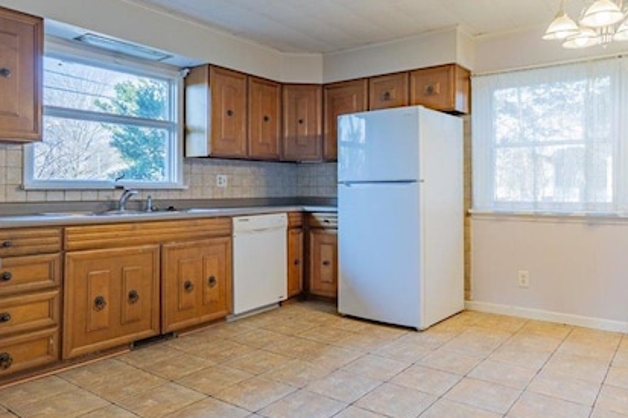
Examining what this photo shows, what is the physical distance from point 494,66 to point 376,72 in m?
1.01

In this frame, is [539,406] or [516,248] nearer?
[539,406]

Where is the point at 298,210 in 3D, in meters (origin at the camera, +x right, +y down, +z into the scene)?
(-0.12, 0.01, 4.40)

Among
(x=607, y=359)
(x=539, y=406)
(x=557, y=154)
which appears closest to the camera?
(x=539, y=406)

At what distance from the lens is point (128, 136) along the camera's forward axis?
12.4 feet

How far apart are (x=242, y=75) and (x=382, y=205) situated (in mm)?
1689

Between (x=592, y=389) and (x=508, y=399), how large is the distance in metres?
0.48

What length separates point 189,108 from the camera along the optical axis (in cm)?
408

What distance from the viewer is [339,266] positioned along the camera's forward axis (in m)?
4.00

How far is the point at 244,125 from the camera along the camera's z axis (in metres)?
4.23

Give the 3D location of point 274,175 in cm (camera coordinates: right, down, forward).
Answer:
(-38, -34, 491)

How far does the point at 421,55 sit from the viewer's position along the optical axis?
390 centimetres

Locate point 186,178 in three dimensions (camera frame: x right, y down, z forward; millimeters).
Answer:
(-1042, -262, 4120)

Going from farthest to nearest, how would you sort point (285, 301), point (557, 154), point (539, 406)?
point (285, 301)
point (557, 154)
point (539, 406)

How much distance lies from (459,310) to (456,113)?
1.65 m

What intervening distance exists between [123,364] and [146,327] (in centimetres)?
31

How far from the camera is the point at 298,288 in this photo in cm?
448

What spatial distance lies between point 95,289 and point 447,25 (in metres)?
3.08

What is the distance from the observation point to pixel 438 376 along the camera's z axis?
271 cm

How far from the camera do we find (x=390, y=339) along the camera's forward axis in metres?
3.37

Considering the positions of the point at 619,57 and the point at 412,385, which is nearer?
the point at 412,385

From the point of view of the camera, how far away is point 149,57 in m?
3.74

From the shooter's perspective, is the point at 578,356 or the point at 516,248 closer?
the point at 578,356
